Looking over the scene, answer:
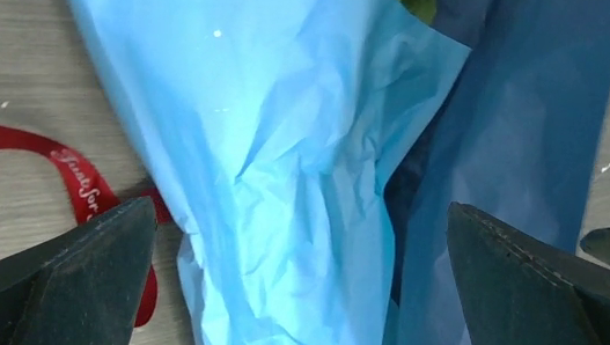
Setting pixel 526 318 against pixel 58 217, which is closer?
pixel 526 318

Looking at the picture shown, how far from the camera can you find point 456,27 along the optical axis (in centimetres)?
33.9

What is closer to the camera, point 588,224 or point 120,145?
point 120,145

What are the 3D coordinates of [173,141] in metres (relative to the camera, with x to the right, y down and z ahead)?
(-0.061, -0.014, 0.231)

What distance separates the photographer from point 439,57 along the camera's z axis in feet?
1.04

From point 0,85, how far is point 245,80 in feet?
0.38

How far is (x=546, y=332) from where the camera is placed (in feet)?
0.29

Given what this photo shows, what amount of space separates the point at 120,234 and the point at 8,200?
0.521 feet

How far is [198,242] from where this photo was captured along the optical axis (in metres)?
0.24

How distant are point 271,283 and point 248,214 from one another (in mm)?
51

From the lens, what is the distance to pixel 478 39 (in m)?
0.34

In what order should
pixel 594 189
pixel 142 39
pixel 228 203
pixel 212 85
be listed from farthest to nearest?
pixel 594 189
pixel 228 203
pixel 212 85
pixel 142 39

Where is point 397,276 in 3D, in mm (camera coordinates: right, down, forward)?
(62, 69, 341)

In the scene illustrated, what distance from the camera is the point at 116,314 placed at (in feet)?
0.40

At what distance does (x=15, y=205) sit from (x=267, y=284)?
0.463 feet

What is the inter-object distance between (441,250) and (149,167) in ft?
0.50

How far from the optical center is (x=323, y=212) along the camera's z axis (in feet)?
1.02

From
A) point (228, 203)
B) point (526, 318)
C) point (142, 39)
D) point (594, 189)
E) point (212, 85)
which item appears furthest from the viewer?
point (594, 189)

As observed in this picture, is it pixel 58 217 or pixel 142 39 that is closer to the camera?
pixel 142 39

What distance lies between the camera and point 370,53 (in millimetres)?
285

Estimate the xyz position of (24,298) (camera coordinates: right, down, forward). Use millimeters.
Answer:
(-45, 20, 82)

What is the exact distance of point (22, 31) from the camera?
23.1 cm

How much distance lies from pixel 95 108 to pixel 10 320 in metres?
0.20
